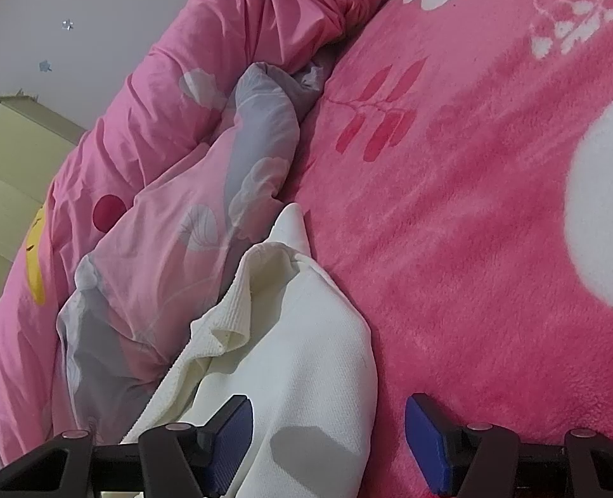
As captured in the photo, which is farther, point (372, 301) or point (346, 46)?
point (346, 46)

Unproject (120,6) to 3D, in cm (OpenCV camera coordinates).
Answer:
(-106.1, -139.4, 228.0)

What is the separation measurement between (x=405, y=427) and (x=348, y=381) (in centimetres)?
3.8

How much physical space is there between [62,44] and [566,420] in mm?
2910

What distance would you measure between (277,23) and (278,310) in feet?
1.732

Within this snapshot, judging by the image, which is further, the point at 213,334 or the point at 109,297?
the point at 109,297

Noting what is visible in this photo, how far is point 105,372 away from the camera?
553 mm

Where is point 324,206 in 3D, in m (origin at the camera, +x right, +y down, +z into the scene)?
(0.014, -0.033, 0.368)

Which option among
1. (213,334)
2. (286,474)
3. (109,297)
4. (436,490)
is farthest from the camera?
(109,297)

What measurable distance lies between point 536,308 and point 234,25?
2.059 feet

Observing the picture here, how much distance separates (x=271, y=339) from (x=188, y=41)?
53.1cm

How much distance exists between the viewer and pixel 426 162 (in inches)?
9.49

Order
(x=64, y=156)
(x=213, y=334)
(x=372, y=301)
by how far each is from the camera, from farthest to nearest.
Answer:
1. (x=64, y=156)
2. (x=213, y=334)
3. (x=372, y=301)

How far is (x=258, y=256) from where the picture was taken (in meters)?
0.272

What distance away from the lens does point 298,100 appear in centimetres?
61.8

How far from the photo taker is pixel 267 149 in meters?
0.502

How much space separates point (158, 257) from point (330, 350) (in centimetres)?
36.1

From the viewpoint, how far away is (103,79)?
7.870ft

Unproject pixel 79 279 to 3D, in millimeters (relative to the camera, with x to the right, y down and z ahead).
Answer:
(-284, 32, 542)

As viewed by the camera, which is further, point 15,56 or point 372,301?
point 15,56

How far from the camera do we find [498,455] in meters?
0.077

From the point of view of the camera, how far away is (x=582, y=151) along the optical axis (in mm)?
134

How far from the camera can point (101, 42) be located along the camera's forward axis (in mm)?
2330
